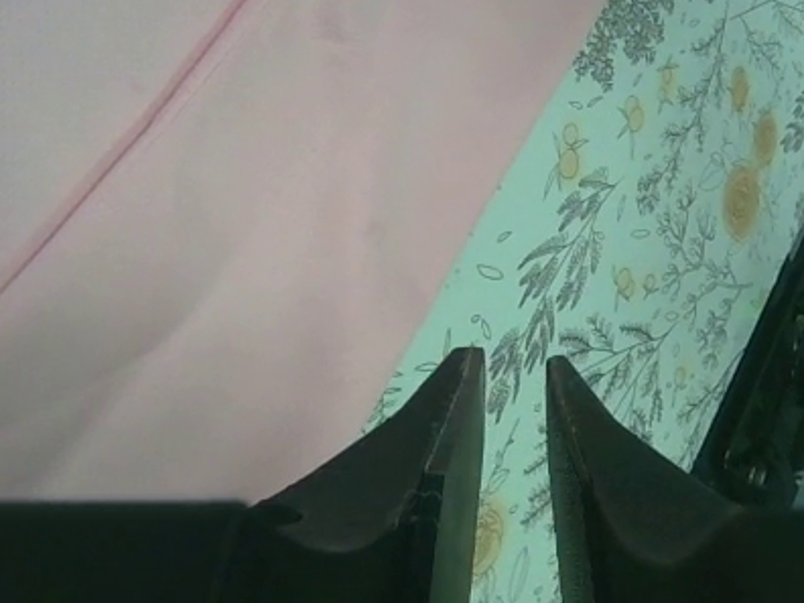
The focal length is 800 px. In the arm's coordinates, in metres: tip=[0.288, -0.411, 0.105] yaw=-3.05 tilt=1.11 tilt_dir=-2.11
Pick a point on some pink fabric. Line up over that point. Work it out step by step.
Pink fabric: pixel (199, 329)
Spot straight below the gripper: (256, 324)
Offset right in the picture ≈ -0.016 m
Offset up in the picture ≈ 0.000 m
Picture right, in the arm's axes = (cos(yaw), sin(yaw)) = (cos(-3.05), sin(-3.05)) = (-0.996, -0.091)
Picture up, in the arm's axes = (-sin(yaw), cos(yaw)) = (0.091, -0.996)
Move = offset right * picture right + offset up * picture up = -0.016 * (-0.996, -0.091) + 0.000 * (0.091, -0.996) = (0.016, 0.001) m
New position = tip + move = (0.288, -0.411) + (0.016, 0.001) = (0.304, -0.410) m
Length of the move = sqrt(0.016^2 + 0.001^2) = 0.016 m
Lined up before the move (within 0.02 m)? 0.016 < 0.02, so yes
